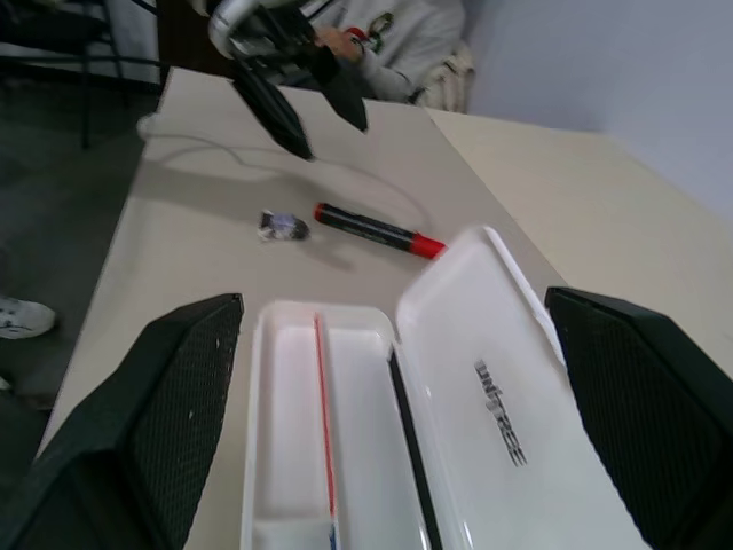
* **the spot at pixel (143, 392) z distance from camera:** 6.1 centimetres
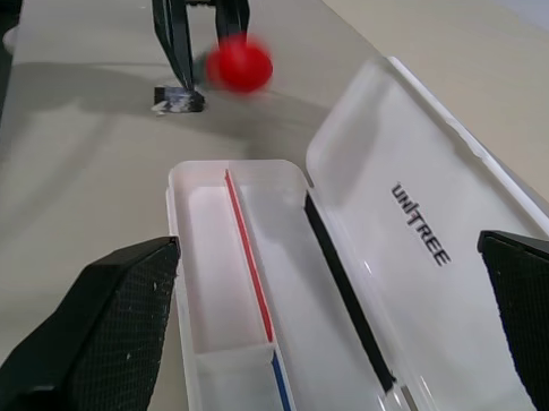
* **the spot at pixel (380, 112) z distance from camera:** 25.6 centimetres
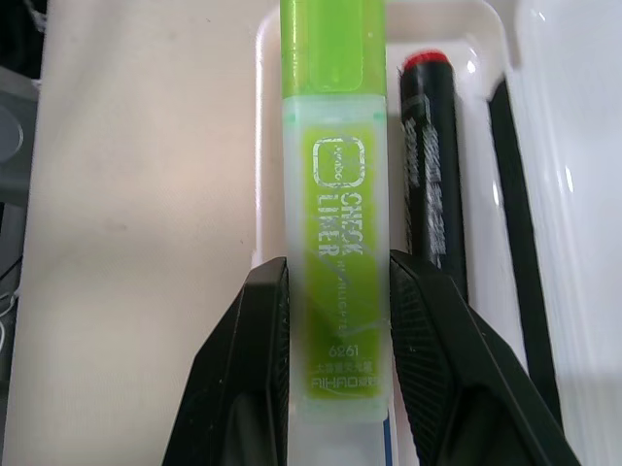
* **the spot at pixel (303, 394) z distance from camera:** 9.0 centimetres
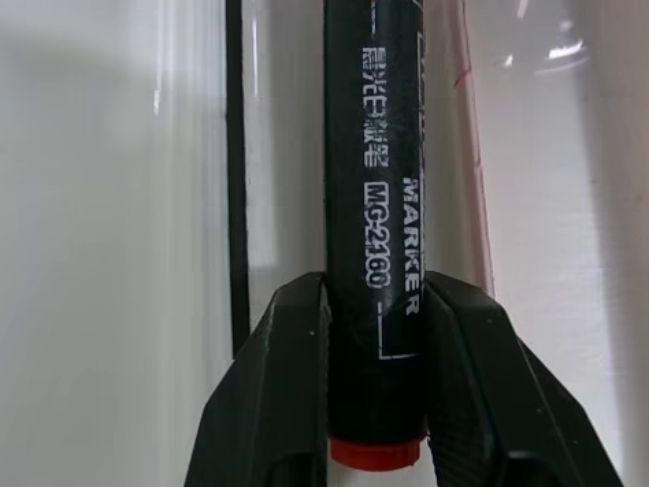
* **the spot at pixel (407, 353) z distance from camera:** 8.8 centimetres
